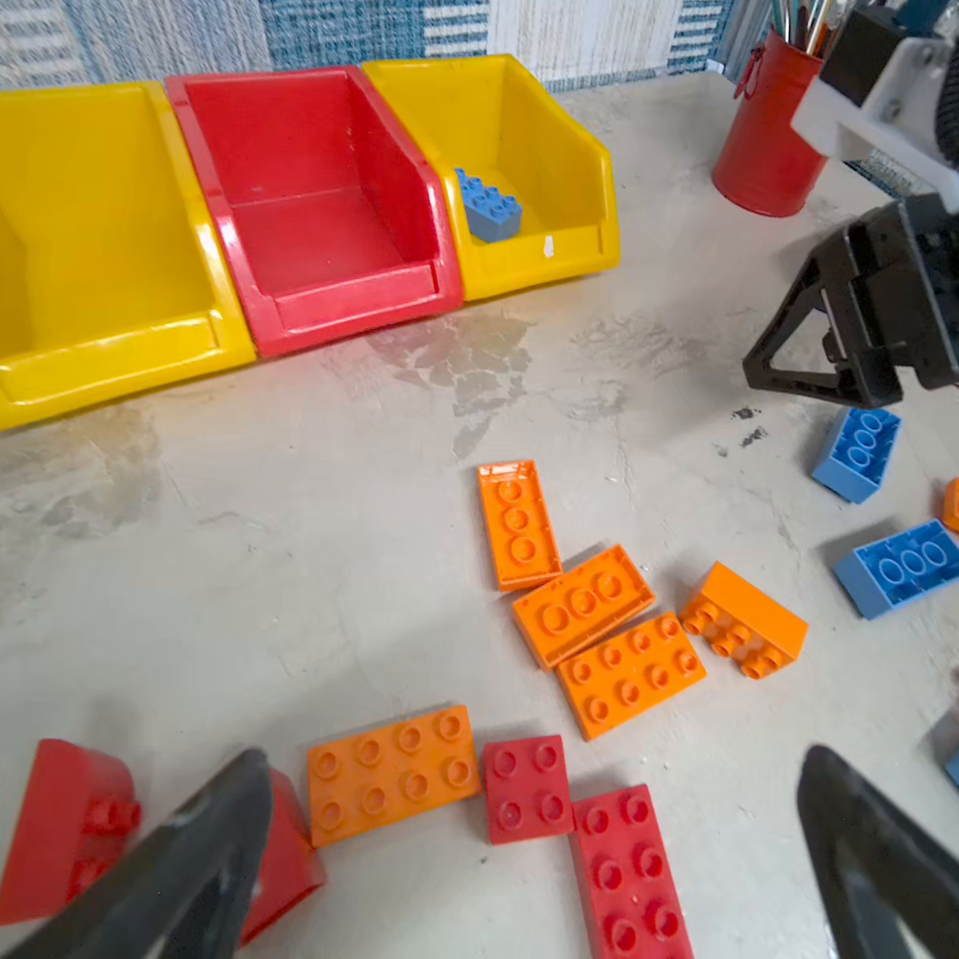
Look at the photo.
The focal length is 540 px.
For the TCP to aim directly at the orange lego at column 384, row 773, the required in-plane correction is 0.056 m to the left and 0.108 m down.
The range from the camera to the orange brick at column 571, row 610 is 0.258 m.
The horizontal offset in the image from the tool tip to the orange brick at column 571, row 610 is 0.021 m to the right.
Depth-wise, along the approach, the orange lego at column 384, row 773 lies in front of the fingers by 0.076 m.
